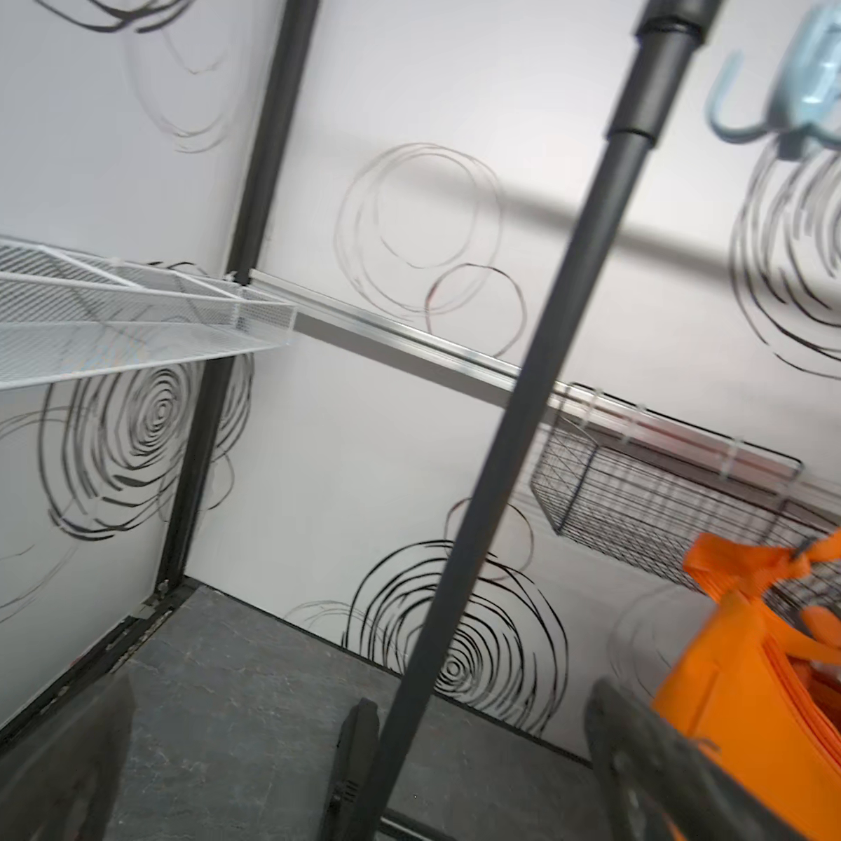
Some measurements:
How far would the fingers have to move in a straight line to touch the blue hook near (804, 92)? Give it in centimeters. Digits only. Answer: 30.5
